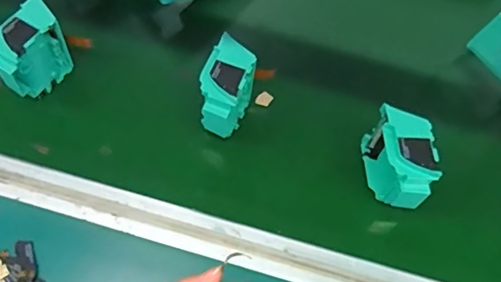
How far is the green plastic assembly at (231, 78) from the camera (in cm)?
46.5
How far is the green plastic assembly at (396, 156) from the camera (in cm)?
44.8
